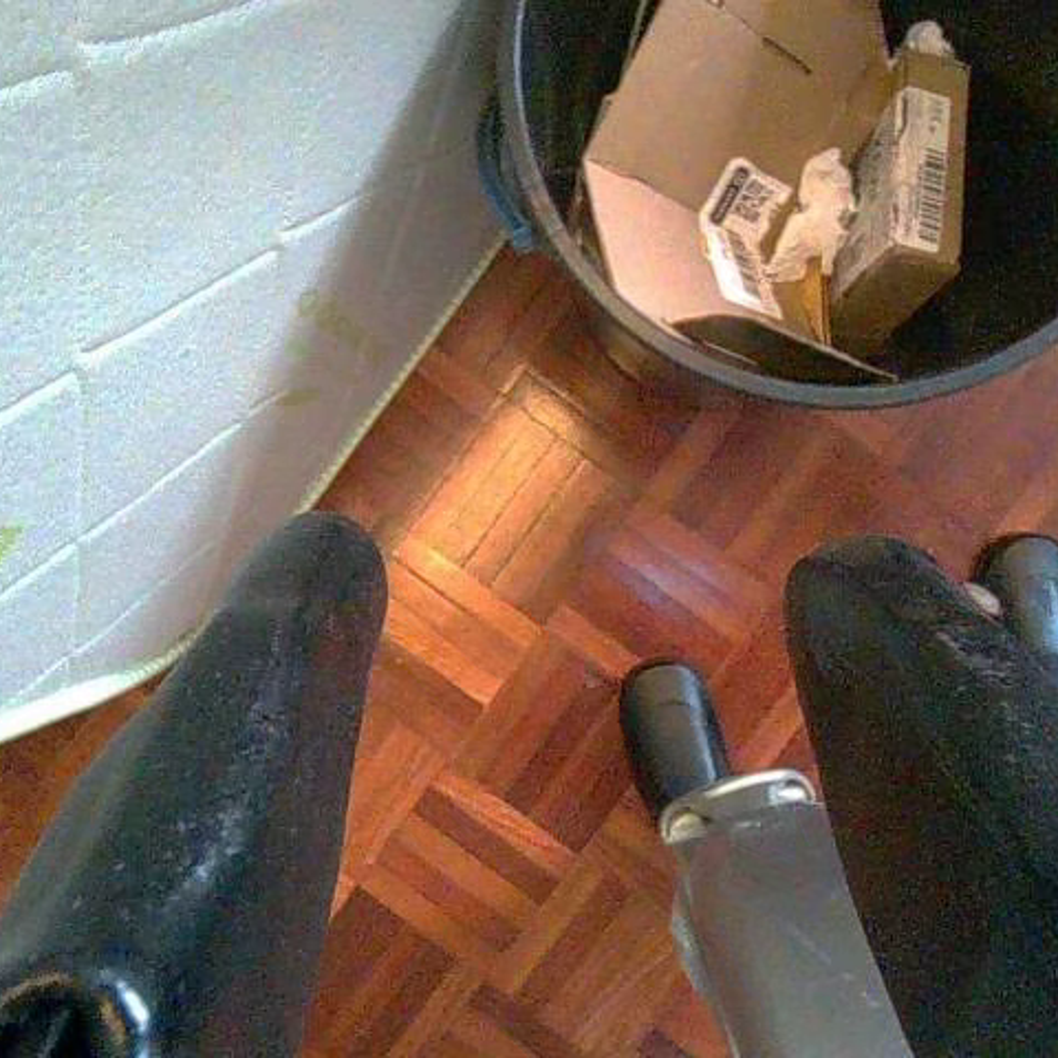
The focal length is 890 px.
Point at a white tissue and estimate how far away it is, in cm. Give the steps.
Position in the image: (814, 232)
Edges: (796, 281), (841, 157)
Apparent size = √((841 − 796)² + (281 − 157)²) = 132 px
Real size ≈ 7.3 cm
Distance = focal length × real size / apparent size = 890 × 7.3 / 132 = 49.2 cm
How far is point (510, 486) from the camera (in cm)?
68.5
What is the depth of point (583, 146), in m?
0.481
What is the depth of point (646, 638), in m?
0.681
